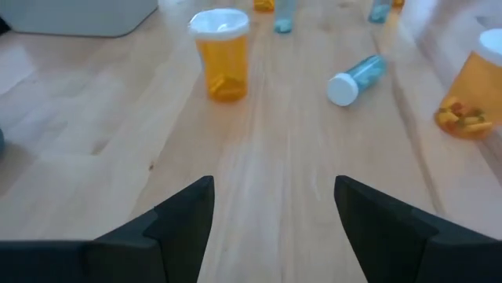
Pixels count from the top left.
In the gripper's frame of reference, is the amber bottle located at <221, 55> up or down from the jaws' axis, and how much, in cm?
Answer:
5.3 up
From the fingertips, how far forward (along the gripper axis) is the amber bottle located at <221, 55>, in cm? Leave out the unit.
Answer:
10.9
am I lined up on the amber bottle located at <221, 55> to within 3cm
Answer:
No.
